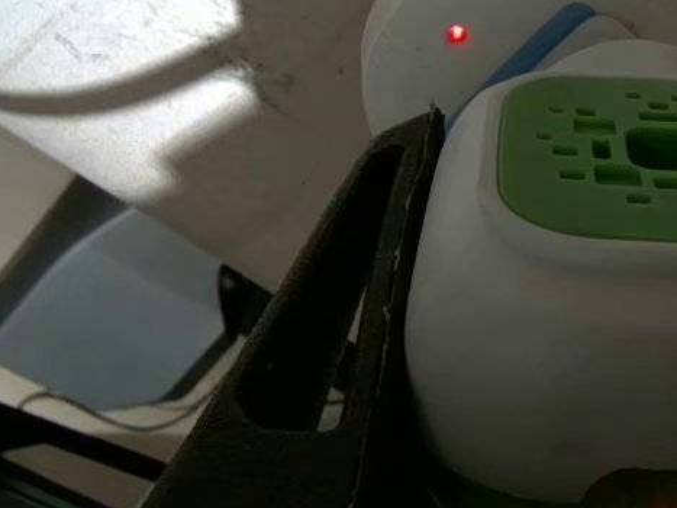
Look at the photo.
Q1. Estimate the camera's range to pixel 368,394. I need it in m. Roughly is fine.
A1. About 0.08 m.

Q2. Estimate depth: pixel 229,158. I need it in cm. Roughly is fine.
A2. About 20 cm.

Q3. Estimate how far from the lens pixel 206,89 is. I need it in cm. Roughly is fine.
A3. About 19 cm.

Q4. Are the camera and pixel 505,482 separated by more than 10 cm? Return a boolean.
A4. False

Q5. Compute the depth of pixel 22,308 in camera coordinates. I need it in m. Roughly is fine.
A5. About 0.91 m.

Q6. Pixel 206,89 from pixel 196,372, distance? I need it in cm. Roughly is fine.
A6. About 75 cm.

